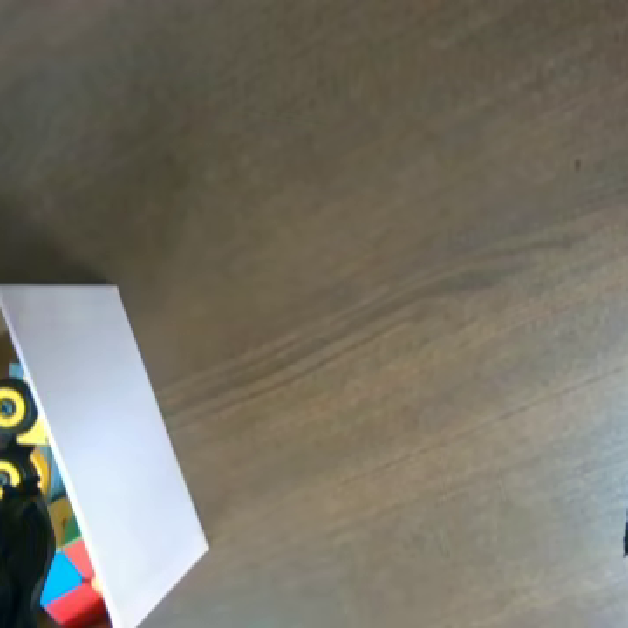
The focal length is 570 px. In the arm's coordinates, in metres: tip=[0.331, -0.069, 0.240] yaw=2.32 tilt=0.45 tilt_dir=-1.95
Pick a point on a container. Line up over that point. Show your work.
Container: pixel (121, 435)
Spot straight below the gripper: (411, 363)
Offset right in the image: about -0.159 m
Offset up in the image: about -0.040 m
Image right, in the arm's axes = (cos(yaw), sin(yaw)) = (cos(2.32), sin(2.32)) = (-0.681, 0.732)
Image up, in the arm's axes = (-sin(yaw), cos(yaw)) = (-0.732, -0.681)
Move = offset right * image right + offset up * image up = -0.159 * (-0.681, 0.732) + (-0.040) * (-0.732, -0.681) = (0.138, -0.089) m
New position = tip + move = (0.331, -0.069) + (0.138, -0.089) = (0.469, -0.158) m
Length of the move = sqrt(0.138^2 + (-0.089)^2) = 0.164 m
Lined up before moving (within 0.02 m)? 0.164 >= 0.02, so no
